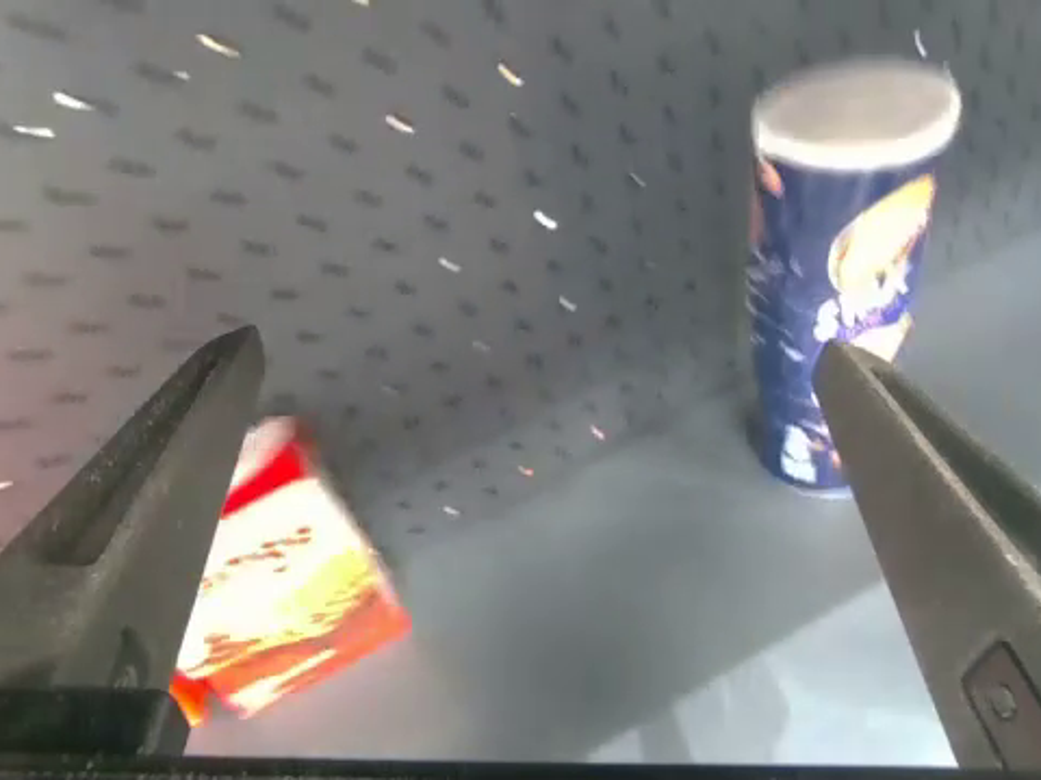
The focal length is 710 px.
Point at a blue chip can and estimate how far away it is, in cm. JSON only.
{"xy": [855, 126], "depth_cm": 26.4}
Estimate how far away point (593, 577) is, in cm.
38.6
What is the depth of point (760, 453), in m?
0.411
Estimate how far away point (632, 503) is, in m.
0.415
